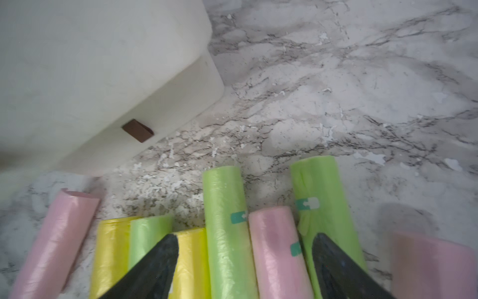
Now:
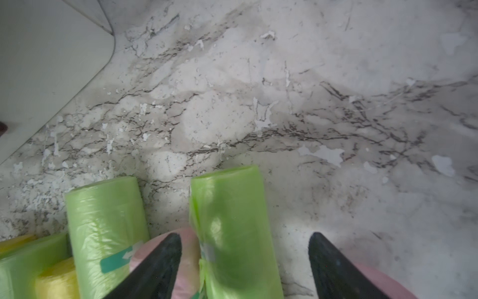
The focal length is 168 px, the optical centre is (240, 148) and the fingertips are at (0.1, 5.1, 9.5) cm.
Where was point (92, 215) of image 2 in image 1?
[219, 183]
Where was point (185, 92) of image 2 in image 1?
[272, 119]
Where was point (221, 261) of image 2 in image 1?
[320, 209]
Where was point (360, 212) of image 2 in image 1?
[404, 195]
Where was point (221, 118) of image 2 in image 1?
[298, 134]
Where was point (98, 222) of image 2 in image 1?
[223, 189]
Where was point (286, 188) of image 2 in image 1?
[348, 180]
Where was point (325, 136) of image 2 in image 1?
[371, 146]
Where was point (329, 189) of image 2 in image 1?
[379, 180]
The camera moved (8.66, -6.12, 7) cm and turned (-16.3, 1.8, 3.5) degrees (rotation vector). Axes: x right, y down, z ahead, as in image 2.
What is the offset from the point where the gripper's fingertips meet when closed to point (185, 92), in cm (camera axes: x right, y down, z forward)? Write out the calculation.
Same point in image 1: (272, 119)
Lens distortion: small
With the camera's turn undone = (272, 119) rotated by (16.3, -1.8, -3.5) degrees = (266, 64)
Shift in x = 266 - 185 = 81 px
Pixels from centre = 266 - 240 = 26 px
Depth = (focal length × move right - pixels from centre × move ahead) / shift = (168 × 8.66 - 26 × 7) / 81 = (1454.88 - 182) / 81 = 1272.88 / 81 = 15.7 cm
Right of the camera ≈ -5.1 cm
Down from the camera ≈ -4.9 cm
From the fingertips = (right, down, depth) - fingertips = (-5.1, -4.9, 15.7) - (0.1, 5.1, 9.5) = (-5.2, -10.0, 6.2) cm
If I closed now, would that point be between the fingertips? no
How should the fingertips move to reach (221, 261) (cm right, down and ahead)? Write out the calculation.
Same point in image 1: (320, 209)
Lens distortion: small
With the camera's turn undone = (320, 209) rotated by (16.3, -1.8, -3.5) degrees = (311, 154)
Shift in y = 154 - 261 = -107 px
Pixels from centre = 154 - 148 = 6 px
Depth = (focal length × move down - pixels from centre × move ahead) / shift = (168 × (-6.12) - 6 × 7) / (-107) = (-1028.16 - 42) / (-107) = -1070.16 / (-107) = 10.0 cm
Right of the camera ≈ -1.1 cm
Down from the camera ≈ 6.3 cm
From the fingertips = (right, down, depth) - fingertips = (-1.1, 6.3, 10.0) - (0.1, 5.1, 9.5) = (-1.2, 1.2, 0.5) cm
If I closed now, would that point be between the fingertips? maybe
